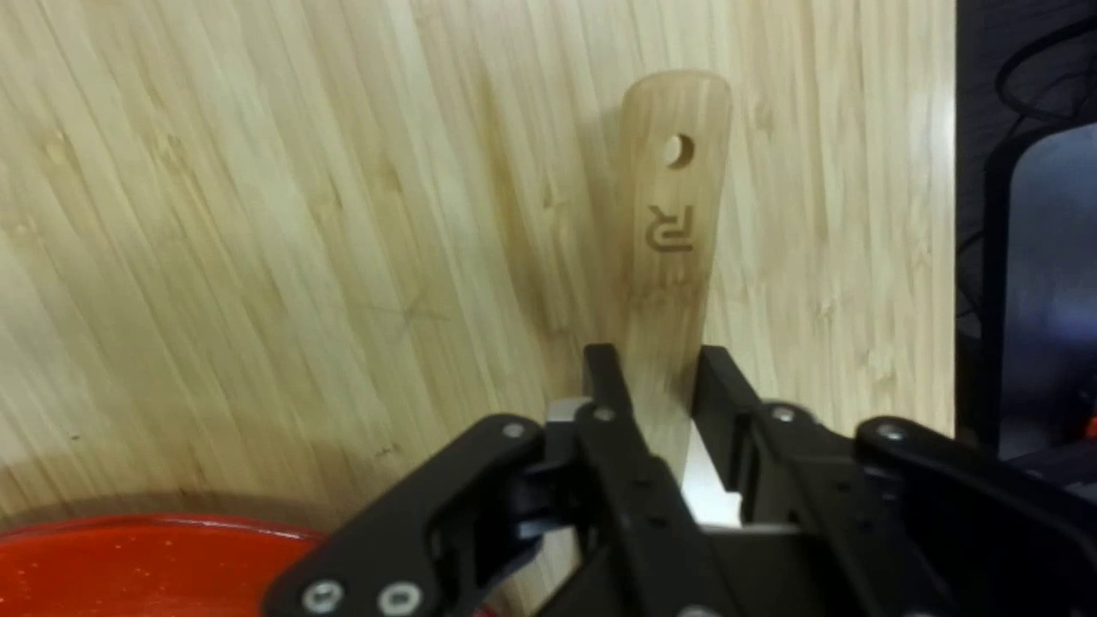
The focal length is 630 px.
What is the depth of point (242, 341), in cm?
17.1
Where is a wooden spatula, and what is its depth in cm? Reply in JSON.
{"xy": [675, 108], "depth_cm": 13.3}
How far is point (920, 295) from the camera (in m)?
0.198
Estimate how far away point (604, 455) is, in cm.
10.5
